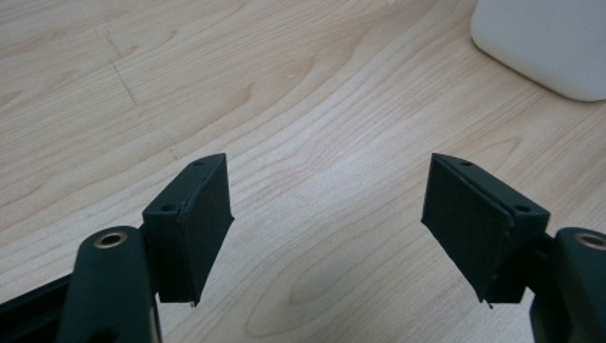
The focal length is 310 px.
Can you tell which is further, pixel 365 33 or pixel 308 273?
pixel 365 33

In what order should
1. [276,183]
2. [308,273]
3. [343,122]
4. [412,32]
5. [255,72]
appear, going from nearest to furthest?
[308,273] < [276,183] < [343,122] < [255,72] < [412,32]

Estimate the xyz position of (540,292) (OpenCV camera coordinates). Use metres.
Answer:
(0.053, 0.027, 0.069)

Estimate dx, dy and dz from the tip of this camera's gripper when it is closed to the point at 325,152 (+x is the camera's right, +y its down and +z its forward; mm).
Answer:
(2, -13, 63)

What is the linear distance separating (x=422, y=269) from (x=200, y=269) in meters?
0.099

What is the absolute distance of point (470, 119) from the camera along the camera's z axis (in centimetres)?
18.4

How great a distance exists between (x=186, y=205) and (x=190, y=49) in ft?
0.647

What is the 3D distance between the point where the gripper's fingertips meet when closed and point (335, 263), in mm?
48

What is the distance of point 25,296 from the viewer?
0.061 metres

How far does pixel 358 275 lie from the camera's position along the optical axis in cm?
13.6

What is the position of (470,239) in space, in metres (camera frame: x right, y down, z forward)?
(0.045, 0.018, 0.083)

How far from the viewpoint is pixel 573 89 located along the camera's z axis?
0.598 feet

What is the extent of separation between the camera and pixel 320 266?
139 millimetres

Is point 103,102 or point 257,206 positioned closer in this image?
point 257,206

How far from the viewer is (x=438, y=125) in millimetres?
182

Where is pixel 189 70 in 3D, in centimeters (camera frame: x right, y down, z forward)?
(-8.1, -7.2, 21.9)

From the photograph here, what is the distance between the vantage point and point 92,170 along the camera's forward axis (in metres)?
0.172

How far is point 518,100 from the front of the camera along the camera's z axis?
0.626 feet

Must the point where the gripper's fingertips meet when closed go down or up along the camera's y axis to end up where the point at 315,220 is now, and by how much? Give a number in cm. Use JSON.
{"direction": "down", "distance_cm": 2.2}

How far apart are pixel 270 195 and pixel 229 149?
0.130ft

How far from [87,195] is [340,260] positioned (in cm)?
13.6

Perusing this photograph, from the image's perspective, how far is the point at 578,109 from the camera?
186 millimetres

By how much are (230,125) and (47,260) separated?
0.112 metres

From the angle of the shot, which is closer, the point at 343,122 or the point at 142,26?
the point at 343,122

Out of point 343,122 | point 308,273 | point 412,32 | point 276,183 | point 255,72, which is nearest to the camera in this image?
point 308,273

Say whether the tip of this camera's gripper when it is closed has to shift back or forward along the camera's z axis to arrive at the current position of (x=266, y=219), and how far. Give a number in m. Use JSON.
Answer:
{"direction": "forward", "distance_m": 0.041}

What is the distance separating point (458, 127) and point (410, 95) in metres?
0.036
